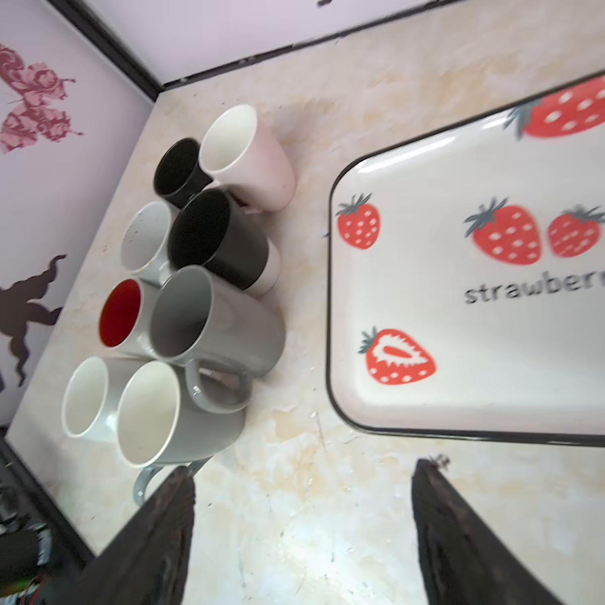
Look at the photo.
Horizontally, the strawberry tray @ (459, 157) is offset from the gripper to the right.
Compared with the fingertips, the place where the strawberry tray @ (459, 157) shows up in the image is higher.
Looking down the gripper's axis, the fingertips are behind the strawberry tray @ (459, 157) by 28.4 centimeters.
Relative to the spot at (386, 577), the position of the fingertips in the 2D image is higher.
